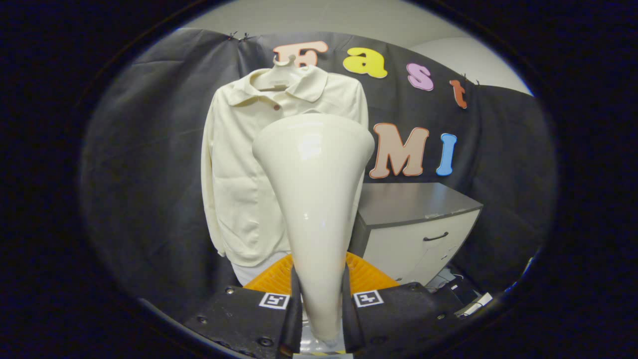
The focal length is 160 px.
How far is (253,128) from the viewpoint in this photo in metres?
0.328

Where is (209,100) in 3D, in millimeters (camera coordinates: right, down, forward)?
(-474, -405, 460)

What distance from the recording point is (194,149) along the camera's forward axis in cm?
45.1

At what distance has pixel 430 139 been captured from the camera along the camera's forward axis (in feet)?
2.472

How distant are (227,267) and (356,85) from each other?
0.911 meters

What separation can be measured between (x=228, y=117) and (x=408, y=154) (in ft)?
2.724

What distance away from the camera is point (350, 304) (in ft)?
0.202

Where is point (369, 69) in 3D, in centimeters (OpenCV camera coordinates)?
(23.5, -68.3, 59.8)

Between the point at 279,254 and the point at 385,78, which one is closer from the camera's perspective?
the point at 279,254

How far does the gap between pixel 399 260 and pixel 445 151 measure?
810mm

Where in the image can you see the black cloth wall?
[144,164]

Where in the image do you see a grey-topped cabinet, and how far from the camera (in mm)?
[413,220], 375 mm

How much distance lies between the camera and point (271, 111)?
0.317m

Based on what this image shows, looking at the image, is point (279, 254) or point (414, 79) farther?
point (414, 79)

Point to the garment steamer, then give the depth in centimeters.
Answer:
(314,199), 10.2 centimeters

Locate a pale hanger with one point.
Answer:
(284, 75)

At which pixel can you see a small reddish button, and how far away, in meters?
(276, 107), 0.312 meters

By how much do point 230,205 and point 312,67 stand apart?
1.510 ft

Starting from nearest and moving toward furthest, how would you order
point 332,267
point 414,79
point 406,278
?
point 332,267
point 406,278
point 414,79

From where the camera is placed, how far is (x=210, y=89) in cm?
44.3

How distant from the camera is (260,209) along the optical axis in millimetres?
374

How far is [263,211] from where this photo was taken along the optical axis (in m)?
0.375
